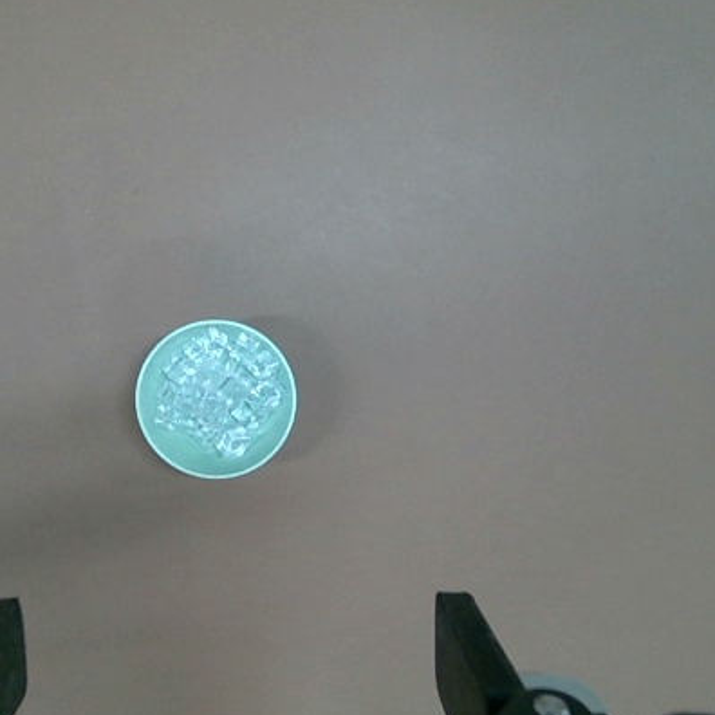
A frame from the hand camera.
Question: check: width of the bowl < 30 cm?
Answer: Yes

